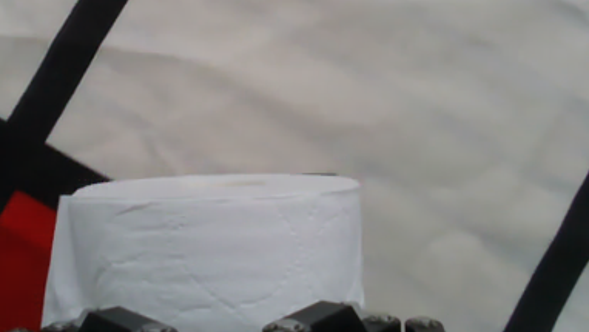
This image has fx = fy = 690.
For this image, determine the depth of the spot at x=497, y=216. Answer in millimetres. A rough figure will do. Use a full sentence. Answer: Measured from the camera, the spot at x=497, y=216 is 362 millimetres away.
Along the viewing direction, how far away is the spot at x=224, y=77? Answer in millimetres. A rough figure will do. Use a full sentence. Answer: From the viewpoint of this photo, the spot at x=224, y=77 is 346 millimetres away.
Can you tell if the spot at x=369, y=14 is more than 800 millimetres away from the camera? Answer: no
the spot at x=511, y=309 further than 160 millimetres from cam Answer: yes
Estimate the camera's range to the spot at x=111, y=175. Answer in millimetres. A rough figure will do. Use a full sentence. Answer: The picture puts the spot at x=111, y=175 at a depth of 341 millimetres.
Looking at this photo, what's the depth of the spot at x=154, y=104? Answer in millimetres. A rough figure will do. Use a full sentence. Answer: Seen from the camera, the spot at x=154, y=104 lies at a depth of 343 millimetres.
